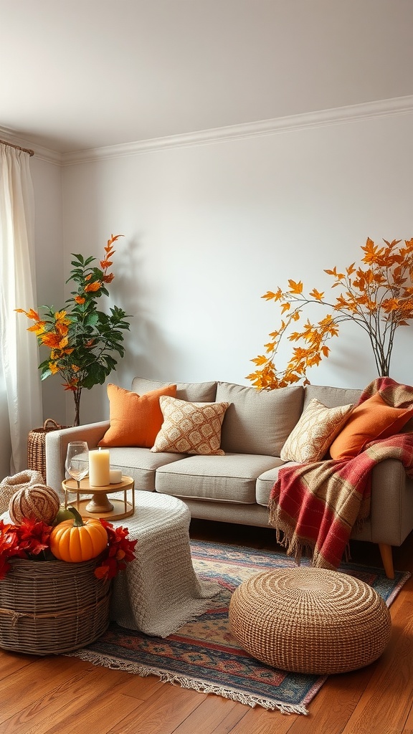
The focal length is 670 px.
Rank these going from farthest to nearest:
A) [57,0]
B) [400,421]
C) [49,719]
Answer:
[400,421] → [57,0] → [49,719]

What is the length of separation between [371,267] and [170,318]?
1.62 m

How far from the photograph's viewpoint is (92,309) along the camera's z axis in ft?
16.6

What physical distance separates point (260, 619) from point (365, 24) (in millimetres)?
2748

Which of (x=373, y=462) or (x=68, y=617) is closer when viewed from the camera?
(x=68, y=617)

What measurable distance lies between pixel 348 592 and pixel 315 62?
2.78 metres

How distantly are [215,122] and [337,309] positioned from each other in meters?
1.63

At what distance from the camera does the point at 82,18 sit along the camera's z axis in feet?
10.2

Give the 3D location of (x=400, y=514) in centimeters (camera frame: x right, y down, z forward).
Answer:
(92, 70, 316)

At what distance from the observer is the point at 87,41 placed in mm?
3367

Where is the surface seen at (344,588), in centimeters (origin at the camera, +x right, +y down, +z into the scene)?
(51, 81, 244)

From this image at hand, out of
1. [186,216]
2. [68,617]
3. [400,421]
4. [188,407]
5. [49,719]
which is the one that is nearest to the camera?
[49,719]

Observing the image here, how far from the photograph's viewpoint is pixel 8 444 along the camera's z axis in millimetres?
5051

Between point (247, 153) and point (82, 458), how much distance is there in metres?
2.98

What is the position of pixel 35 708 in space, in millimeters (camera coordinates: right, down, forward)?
(-537, 1072, 2092)

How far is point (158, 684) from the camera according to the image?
2.24 m

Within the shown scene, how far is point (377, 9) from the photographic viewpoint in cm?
307

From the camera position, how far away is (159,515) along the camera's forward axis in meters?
2.87

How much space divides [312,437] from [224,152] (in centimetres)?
238

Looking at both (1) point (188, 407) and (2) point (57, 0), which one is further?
(1) point (188, 407)

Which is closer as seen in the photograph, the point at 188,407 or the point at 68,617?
the point at 68,617

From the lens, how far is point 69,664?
7.73 ft

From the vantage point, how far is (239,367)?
4.92 meters
